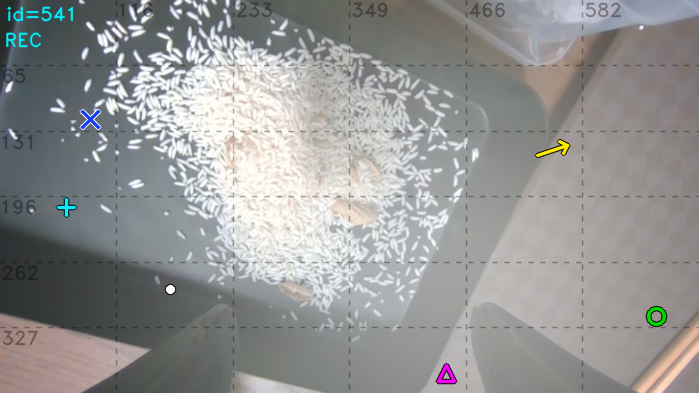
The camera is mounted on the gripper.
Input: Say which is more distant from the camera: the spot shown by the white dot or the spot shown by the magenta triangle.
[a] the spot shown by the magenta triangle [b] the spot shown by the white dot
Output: [a]
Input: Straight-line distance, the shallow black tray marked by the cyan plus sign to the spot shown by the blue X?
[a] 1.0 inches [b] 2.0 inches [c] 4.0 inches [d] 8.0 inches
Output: [b]
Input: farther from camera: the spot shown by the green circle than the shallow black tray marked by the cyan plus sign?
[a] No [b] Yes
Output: [b]
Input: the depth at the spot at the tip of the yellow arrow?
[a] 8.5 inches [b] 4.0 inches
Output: [a]
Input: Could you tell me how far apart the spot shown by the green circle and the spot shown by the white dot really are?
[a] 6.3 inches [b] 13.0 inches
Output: [b]
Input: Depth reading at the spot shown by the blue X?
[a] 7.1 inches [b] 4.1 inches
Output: [a]
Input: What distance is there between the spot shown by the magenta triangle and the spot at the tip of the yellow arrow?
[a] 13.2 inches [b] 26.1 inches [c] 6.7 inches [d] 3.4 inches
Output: [c]
